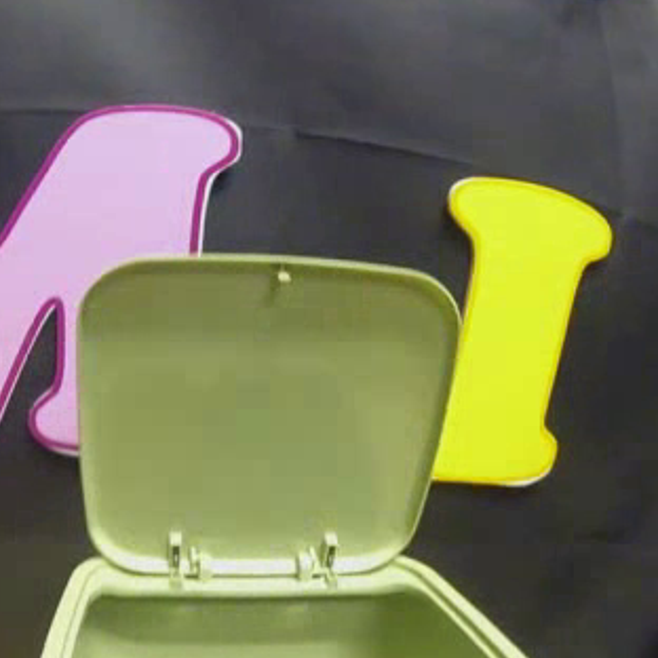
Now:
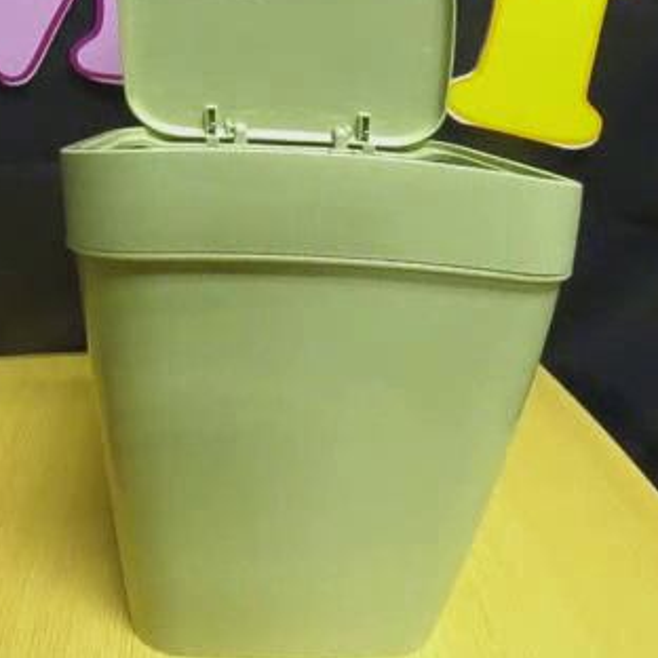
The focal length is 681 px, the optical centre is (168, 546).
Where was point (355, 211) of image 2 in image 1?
out of view
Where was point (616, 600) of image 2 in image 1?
out of view
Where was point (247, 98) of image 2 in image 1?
[214, 523]
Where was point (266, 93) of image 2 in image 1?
[234, 517]
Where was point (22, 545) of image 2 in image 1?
out of view
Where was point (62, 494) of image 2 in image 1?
out of view
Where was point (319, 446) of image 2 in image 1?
out of view
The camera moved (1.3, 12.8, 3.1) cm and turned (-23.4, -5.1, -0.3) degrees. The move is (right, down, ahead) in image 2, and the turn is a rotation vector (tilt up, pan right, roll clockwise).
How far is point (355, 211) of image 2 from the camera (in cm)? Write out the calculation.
Match in image 1: out of view, so can't triangulate
Depth ≈ 19.2 cm
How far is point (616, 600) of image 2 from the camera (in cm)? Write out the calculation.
Match in image 1: out of view, so can't triangulate
Depth ≈ 38.5 cm
